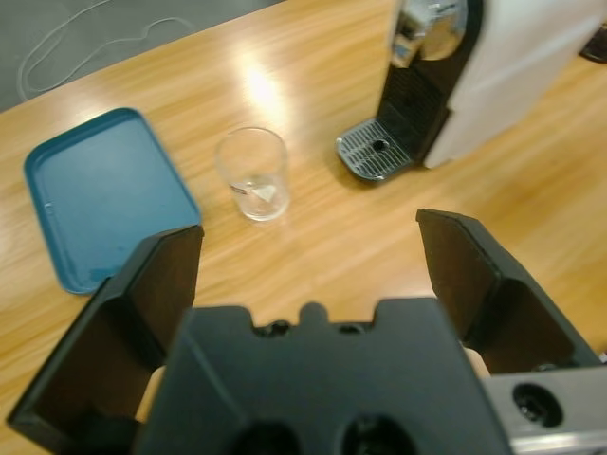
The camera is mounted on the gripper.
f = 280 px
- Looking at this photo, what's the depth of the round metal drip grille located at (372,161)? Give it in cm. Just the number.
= 35.0
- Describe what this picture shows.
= A gripper is held above a wooden table with a blue tray, a clear glass and a white and black machine that looks like a coffee maker.
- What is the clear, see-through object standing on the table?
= It is an empty-looking drinking glass.
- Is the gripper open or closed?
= It is open.
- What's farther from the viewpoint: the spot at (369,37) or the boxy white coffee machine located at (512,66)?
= spot at (369,37)
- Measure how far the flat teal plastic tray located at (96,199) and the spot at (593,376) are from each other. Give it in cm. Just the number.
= 45.2
